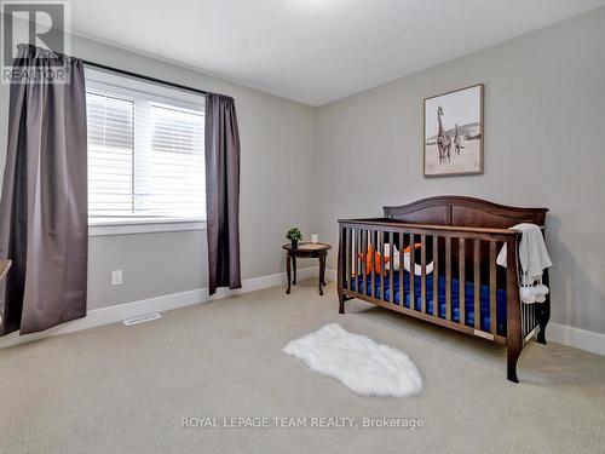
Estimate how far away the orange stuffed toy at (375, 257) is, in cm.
250.4
